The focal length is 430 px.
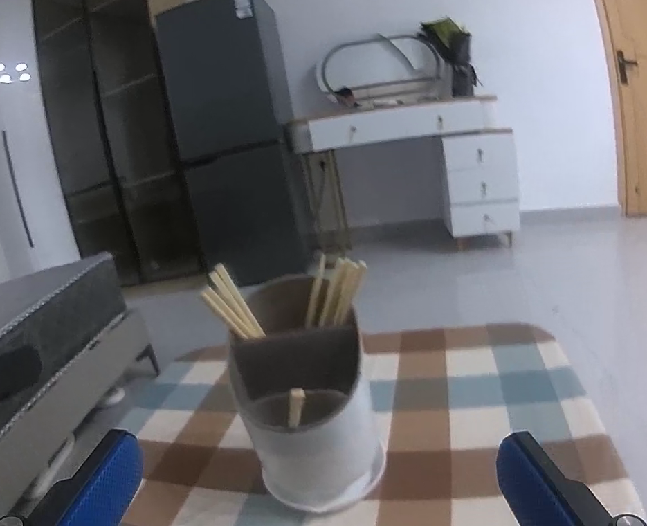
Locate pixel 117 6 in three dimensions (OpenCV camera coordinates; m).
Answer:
(-1.043, -1.363, 1.733)

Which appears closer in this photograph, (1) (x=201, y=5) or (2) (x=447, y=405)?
(2) (x=447, y=405)

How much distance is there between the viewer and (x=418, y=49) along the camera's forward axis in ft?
6.711

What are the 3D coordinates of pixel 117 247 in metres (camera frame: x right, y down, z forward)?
(-1.130, -0.108, 2.160)

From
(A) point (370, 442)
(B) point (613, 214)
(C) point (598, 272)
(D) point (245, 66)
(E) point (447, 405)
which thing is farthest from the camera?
(B) point (613, 214)

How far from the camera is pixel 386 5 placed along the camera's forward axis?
79.25 inches

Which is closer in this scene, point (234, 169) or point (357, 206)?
point (234, 169)

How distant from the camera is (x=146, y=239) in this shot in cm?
212.8

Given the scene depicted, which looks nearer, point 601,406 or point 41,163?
point 601,406

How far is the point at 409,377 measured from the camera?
49.9 cm

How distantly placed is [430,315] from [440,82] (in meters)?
1.356

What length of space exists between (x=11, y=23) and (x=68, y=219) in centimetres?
137.9

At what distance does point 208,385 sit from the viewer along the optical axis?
0.560 metres

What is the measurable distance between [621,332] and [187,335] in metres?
1.566

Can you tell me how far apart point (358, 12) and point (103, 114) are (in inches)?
56.99

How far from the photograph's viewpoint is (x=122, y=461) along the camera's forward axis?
9.0 centimetres

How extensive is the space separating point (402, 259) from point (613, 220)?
55.70 inches

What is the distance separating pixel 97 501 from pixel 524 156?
2526 mm

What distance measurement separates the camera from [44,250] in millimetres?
2223

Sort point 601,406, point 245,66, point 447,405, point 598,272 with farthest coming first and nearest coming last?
point 245,66, point 598,272, point 601,406, point 447,405

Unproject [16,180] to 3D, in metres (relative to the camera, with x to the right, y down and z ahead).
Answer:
(-1.879, -0.564, 2.100)

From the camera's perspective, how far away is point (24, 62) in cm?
186.3

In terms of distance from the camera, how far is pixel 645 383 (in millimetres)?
828
